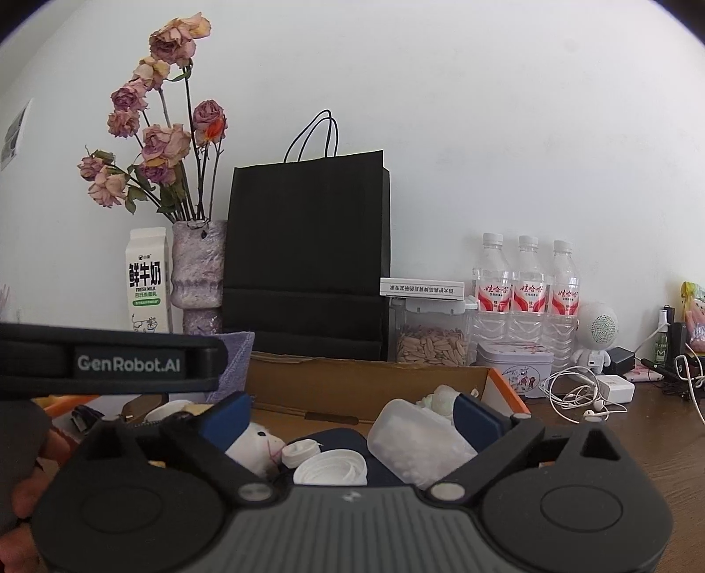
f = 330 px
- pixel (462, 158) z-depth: 48.9cm.
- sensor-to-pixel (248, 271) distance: 48.2cm.
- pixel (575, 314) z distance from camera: 44.4cm.
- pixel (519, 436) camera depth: 7.5cm.
